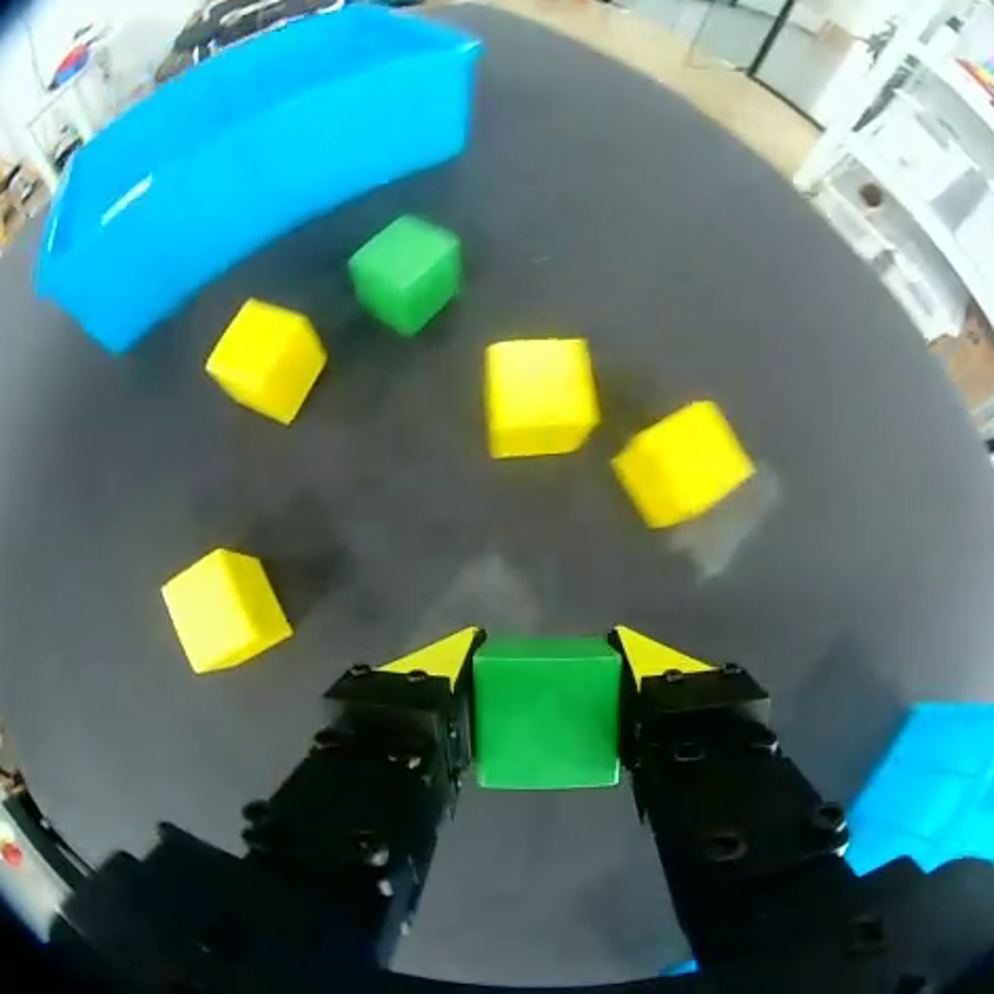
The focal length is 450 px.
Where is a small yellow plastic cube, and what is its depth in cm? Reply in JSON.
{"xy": [682, 465], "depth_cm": 13.5}
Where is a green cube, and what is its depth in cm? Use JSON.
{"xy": [545, 693], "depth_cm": 8.8}
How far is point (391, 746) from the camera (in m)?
0.065
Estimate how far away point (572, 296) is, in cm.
17.9
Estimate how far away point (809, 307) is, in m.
0.205
